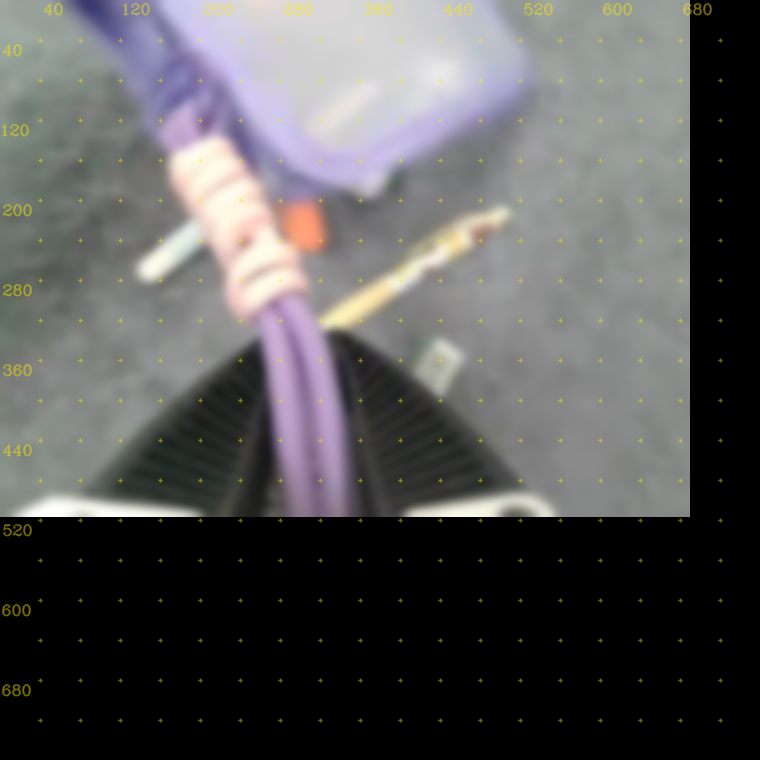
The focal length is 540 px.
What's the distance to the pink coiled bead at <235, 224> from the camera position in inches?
4.6 inches
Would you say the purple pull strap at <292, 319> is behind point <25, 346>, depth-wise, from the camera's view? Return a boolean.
false
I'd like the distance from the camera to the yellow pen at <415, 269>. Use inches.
10.4 inches
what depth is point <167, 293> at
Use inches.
9.5 inches
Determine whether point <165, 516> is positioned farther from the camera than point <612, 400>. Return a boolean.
false
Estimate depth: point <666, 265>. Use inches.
12.2 inches
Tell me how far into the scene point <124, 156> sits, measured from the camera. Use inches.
9.7 inches
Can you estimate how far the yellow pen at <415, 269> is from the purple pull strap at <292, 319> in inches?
6.3 inches
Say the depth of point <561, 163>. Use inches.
11.9 inches
